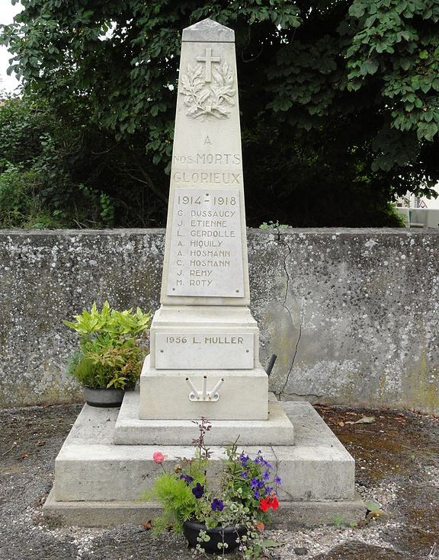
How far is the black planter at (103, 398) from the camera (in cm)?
472.7
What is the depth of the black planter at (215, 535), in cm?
331.1
